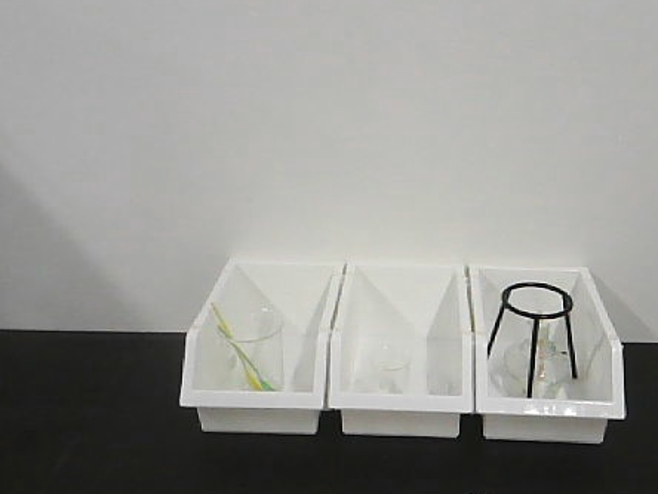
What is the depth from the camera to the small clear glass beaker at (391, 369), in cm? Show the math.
True span ~ 5.0 cm
Edge pixels: (371, 369), (411, 369)
Span in the image = 411 - 371 = 40 px
Focal length ~ 730 px
Distance = focal length * true span / span in the image = 730 * 5.0 / 40 = 91.2 cm
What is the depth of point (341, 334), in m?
0.81
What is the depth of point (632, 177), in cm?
90.0
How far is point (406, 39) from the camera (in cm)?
84.1
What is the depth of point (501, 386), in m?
0.90
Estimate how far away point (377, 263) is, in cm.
95.8
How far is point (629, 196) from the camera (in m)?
0.91
